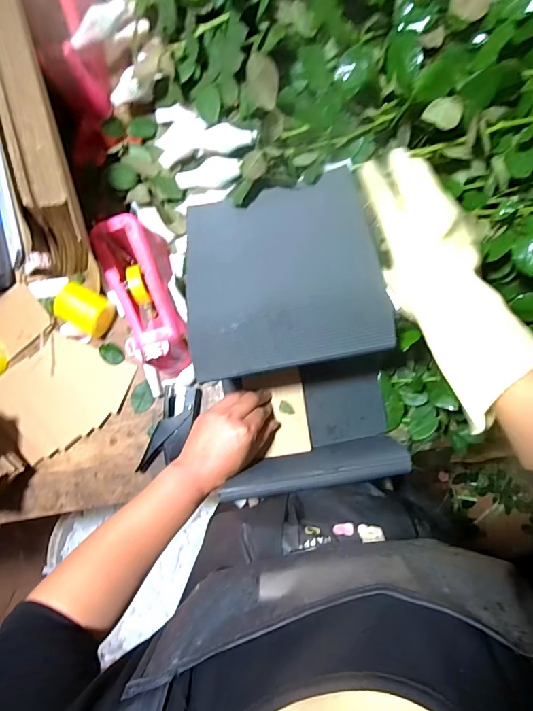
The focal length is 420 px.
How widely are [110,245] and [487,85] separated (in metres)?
0.47

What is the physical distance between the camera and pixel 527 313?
1.751ft

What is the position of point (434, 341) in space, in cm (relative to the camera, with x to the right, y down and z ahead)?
(16.6, -1.1, 41.8)

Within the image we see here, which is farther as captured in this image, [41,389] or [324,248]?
[41,389]

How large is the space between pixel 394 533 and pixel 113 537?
0.28 m

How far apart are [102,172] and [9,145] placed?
0.537 feet

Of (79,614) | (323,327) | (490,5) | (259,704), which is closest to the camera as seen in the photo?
(259,704)

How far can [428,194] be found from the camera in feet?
1.47

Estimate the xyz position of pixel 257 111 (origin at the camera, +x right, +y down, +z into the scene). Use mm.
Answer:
(-11, -296, 555)

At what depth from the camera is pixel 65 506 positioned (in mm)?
644

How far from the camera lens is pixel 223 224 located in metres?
0.52

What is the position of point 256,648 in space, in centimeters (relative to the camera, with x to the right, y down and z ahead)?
(-0.6, 17.1, 22.6)

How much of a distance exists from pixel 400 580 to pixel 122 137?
657mm

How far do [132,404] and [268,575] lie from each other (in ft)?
1.45

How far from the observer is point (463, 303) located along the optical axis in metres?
0.41

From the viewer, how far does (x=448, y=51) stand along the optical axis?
57.0 centimetres

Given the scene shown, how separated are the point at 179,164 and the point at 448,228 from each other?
396 millimetres

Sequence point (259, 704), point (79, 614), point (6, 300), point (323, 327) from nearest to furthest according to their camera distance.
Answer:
1. point (259, 704)
2. point (79, 614)
3. point (323, 327)
4. point (6, 300)

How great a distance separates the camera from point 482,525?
131.4 centimetres

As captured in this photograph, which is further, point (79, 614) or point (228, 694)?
point (79, 614)

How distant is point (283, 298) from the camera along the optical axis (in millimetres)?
464

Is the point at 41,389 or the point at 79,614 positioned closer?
the point at 79,614

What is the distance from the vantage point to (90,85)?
24.19 inches
